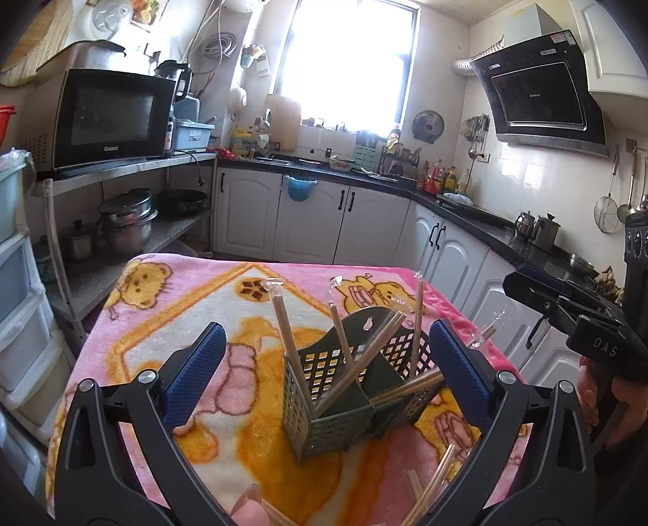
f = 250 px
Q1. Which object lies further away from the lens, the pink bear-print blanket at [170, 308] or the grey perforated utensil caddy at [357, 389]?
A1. The pink bear-print blanket.

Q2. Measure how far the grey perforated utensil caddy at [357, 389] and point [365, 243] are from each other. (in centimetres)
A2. My estimate is 145.5cm.

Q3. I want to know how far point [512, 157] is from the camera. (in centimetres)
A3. It's roughly 118.6cm from the lens.

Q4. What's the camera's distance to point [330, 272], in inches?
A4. 25.5in from the camera.

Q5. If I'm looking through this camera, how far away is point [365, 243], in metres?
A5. Its depth is about 1.631m.

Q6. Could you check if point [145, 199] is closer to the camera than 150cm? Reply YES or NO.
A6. YES

